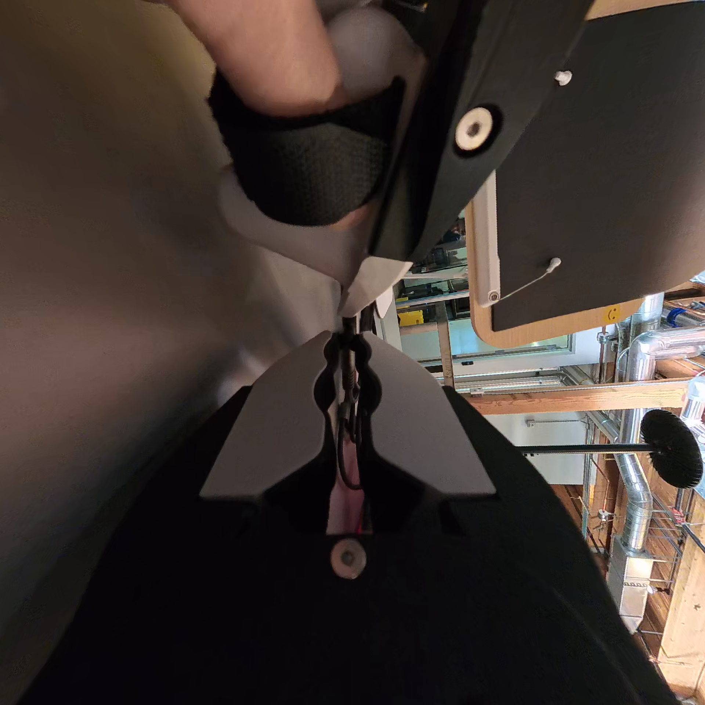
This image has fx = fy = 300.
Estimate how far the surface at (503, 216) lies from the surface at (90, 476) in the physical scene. 15.0 inches.
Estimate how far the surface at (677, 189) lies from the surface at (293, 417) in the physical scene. 21.1 inches.
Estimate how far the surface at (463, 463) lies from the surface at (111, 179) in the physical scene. 4.6 inches.
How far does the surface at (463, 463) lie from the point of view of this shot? 2.8 inches.
